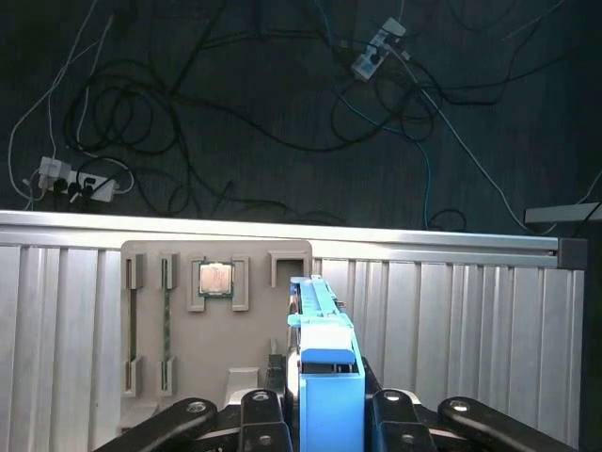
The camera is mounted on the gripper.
Is the processor chip's width under 1.5 cm?
A. No
B. Yes
A.
Compute the depth of the processor chip in camera coordinates.
A. 69.0 cm
B. 13.2 cm
C. 22.9 cm
D. 39.8 cm
D.
